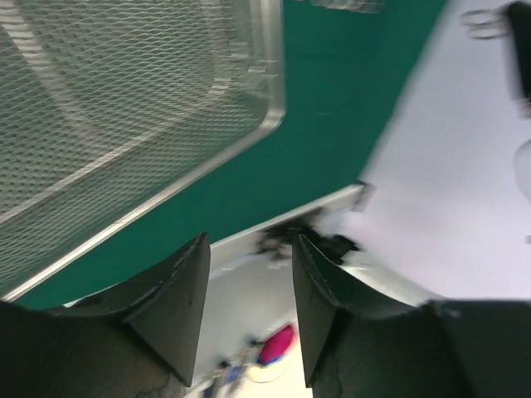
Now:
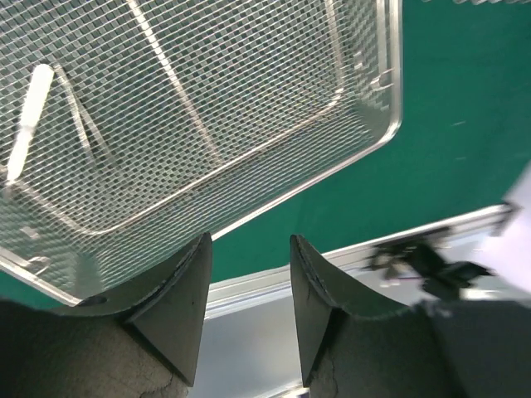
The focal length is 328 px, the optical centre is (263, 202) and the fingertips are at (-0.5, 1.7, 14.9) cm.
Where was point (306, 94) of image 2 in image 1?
[191, 83]
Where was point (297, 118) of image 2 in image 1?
[181, 105]
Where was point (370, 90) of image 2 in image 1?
[252, 79]
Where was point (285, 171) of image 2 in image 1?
[172, 160]
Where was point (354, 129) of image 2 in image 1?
[238, 116]
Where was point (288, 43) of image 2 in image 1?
[170, 30]
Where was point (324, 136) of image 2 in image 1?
[210, 123]
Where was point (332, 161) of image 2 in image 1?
[220, 147]
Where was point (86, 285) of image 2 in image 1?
out of view
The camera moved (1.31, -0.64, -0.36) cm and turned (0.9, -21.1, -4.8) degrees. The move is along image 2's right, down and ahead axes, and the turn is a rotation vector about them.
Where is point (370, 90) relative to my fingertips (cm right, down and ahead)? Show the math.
Match in image 1: (252, 79)
Lens distortion: small, but there's too little parallax to triangulate reliably
Depth by eye ≈ 31.2 cm
Right of the camera = (x - centre x) · depth / focal length = (370 - 263) · 31.2 / 328 = 10.2 cm
Down from the camera = (y - centre y) · depth / focal length = (90 - 202) · 31.2 / 328 = -10.7 cm
Offset = (right, down, depth) - fingertips = (10.2, -10.7, 31.2) - (-0.5, 1.7, 14.9) = (10.7, -12.4, 16.3) cm
Would the fingertips close on that exact spot? no
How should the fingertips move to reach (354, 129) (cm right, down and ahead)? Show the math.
Match in image 1: (238, 116)
Lens distortion: small, but there's too little parallax to triangulate reliably
Depth by eye ≈ 34.1 cm
Right of the camera = (x - centre x) · depth / focal length = (354 - 263) · 34.1 / 328 = 9.5 cm
Down from the camera = (y - centre y) · depth / focal length = (129 - 202) · 34.1 / 328 = -7.6 cm
Offset = (right, down, depth) - fingertips = (9.5, -7.6, 34.1) - (-0.5, 1.7, 14.9) = (10.0, -9.3, 19.2) cm
Would the fingertips close on that exact spot? no
